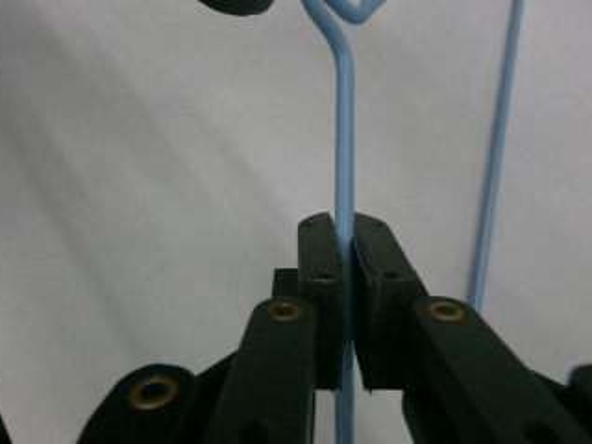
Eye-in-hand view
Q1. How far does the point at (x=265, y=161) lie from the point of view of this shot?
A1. About 171 millimeters

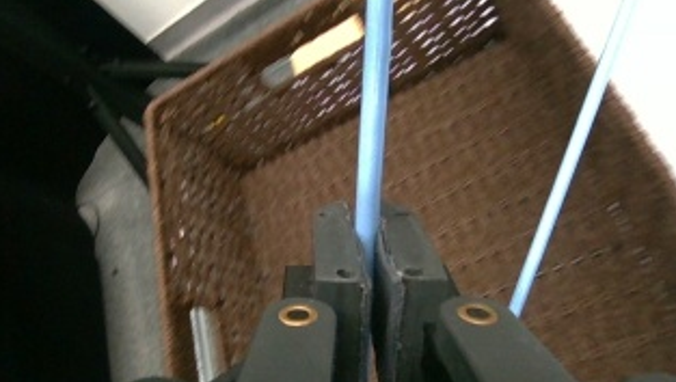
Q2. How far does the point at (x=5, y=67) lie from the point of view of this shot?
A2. About 1027 millimeters

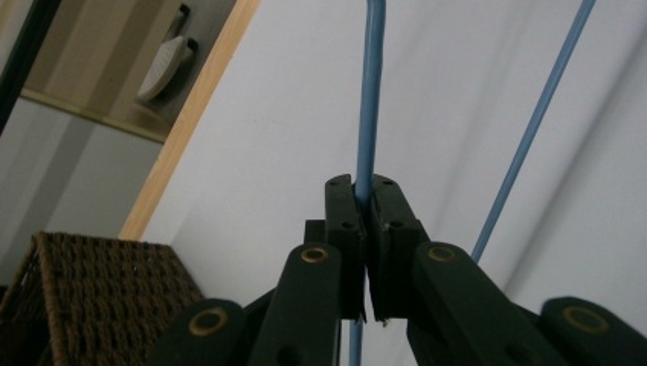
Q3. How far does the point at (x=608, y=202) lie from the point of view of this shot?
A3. About 158 millimeters

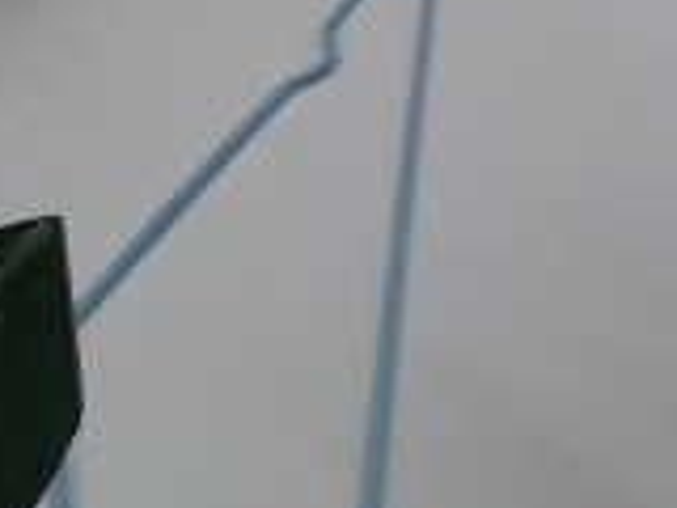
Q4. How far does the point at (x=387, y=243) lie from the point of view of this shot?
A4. About 294 millimeters

